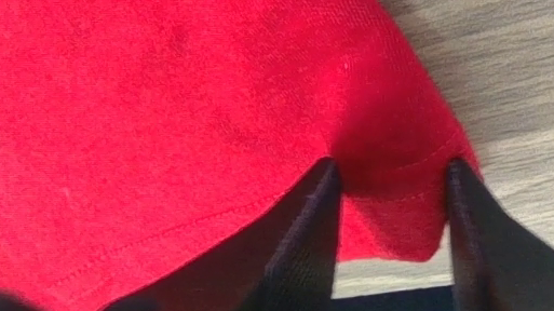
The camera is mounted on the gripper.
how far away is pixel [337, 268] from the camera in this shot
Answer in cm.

20.5 cm

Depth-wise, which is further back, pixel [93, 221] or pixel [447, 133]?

Pixel [93, 221]

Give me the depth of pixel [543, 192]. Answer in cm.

16.1 cm

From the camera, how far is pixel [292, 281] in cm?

9.4 cm

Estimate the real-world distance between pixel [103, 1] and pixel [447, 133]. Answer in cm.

7.2 cm

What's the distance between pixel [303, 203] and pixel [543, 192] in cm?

7.2 cm

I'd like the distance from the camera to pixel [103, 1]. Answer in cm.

13.8 cm

